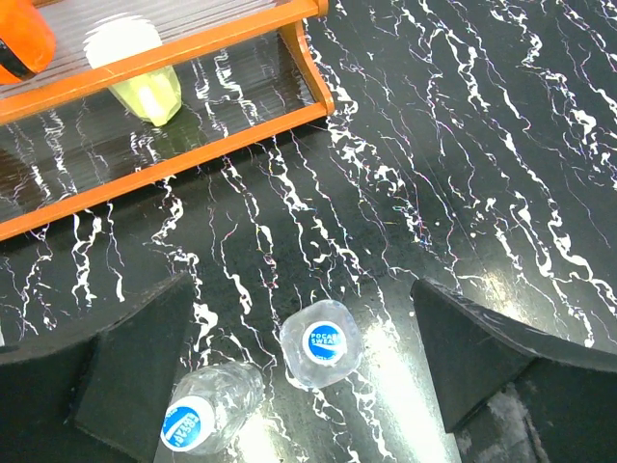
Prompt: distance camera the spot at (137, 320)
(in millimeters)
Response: 107 mm

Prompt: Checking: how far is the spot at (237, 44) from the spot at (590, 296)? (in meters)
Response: 0.609 m

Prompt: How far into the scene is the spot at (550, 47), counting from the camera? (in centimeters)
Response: 58.6 cm

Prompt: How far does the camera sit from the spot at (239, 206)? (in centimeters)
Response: 50.5 cm

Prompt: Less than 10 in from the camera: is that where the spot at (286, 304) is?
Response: no

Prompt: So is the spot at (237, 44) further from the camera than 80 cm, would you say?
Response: no

